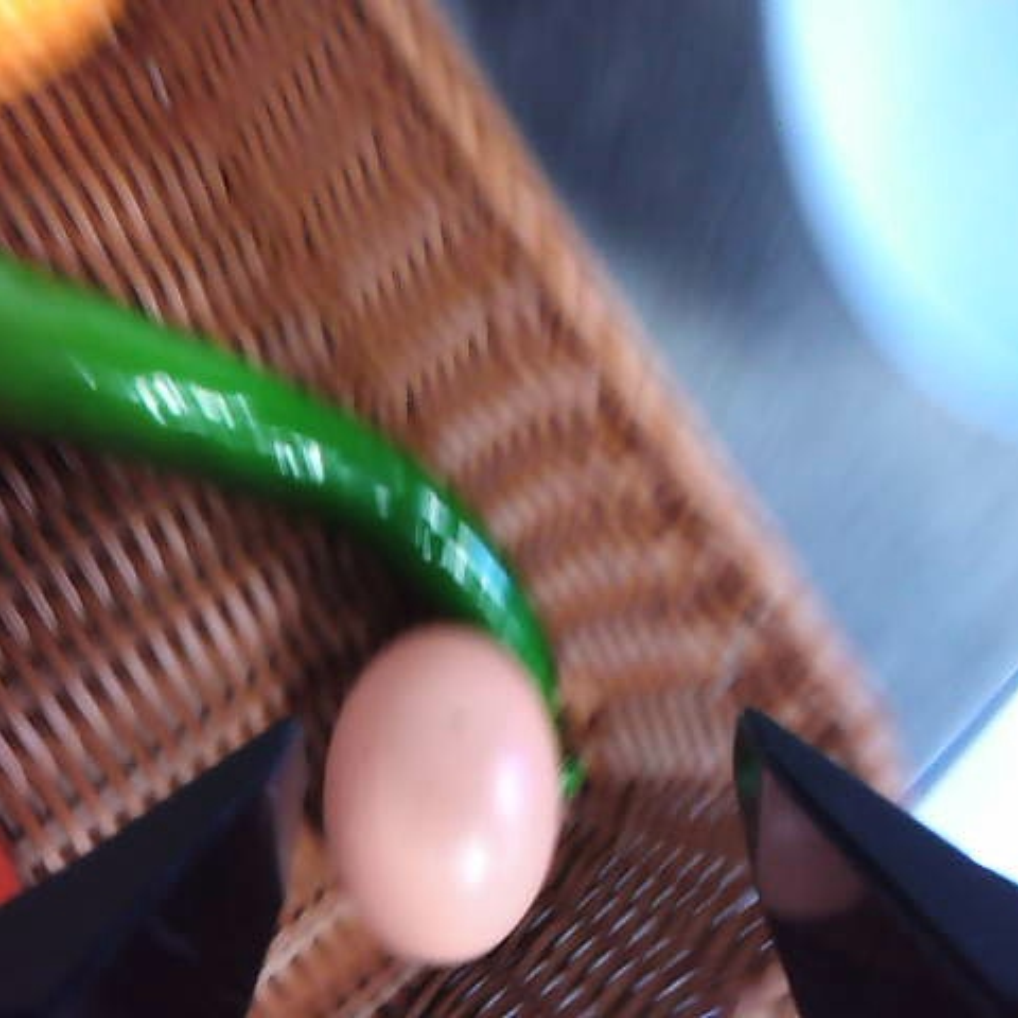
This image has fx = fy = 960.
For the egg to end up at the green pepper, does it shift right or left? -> left
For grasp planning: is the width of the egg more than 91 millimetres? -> no
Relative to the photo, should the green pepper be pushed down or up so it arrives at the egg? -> down
